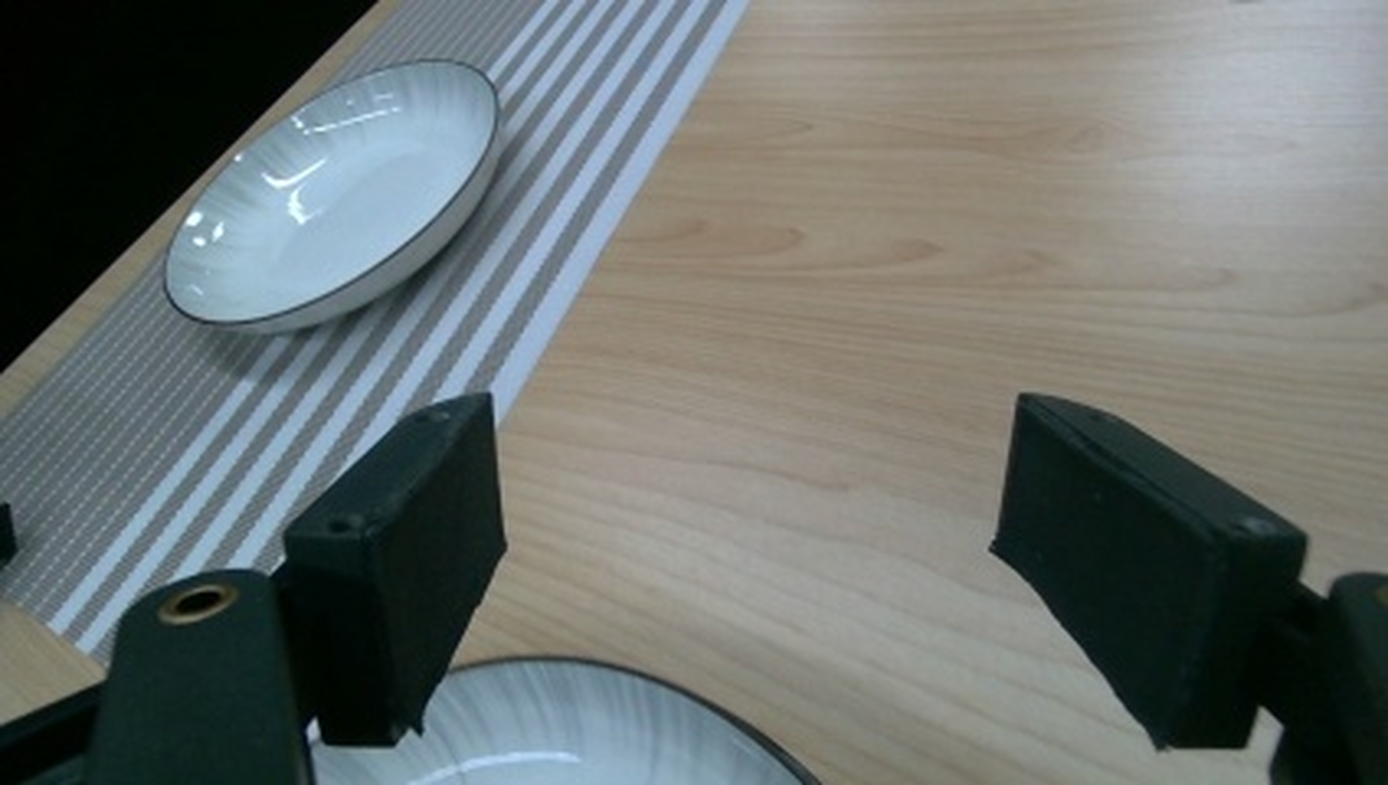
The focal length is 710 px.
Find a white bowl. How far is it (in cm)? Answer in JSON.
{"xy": [335, 204], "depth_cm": 38.2}
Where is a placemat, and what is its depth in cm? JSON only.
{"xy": [191, 426], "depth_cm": 31.3}
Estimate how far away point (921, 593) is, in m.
0.183
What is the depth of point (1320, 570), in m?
0.159
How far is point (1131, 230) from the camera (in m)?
0.224
